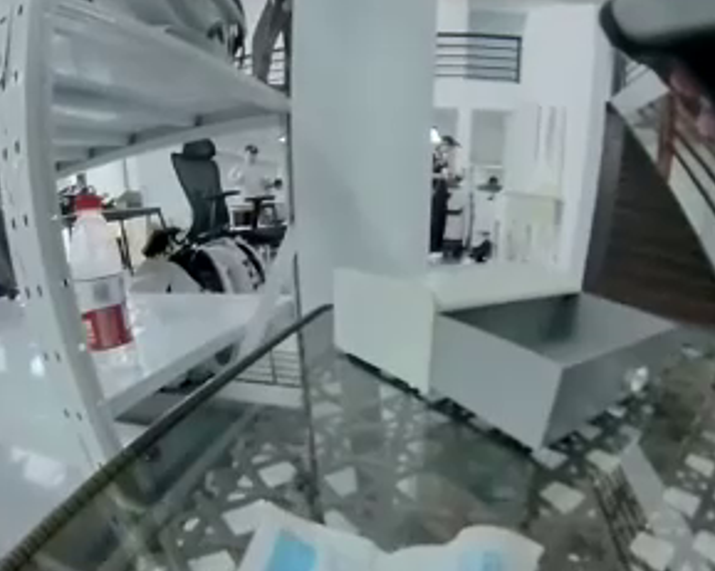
**Question:** The bottle located at [100, 297] or point [82, 569], which one's closer? Reply in plain English.
**Answer:** Pretty sure it's point [82, 569].

**Question:** Point [510, 80] or point [698, 461], which one's closer? Reply in plain English.
**Answer:** Pretty sure it's point [698, 461].

**Question:** Point [681, 567] or point [416, 292], which one's closer? Reply in plain English.
**Answer:** Pretty sure it's point [681, 567].

